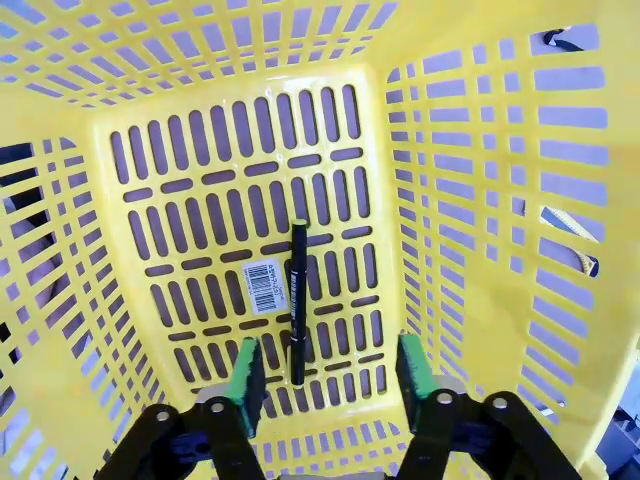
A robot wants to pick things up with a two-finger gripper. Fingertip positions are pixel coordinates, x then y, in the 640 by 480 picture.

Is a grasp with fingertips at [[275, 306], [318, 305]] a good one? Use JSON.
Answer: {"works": true}

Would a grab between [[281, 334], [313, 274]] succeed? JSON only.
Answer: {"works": false, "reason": "slips"}

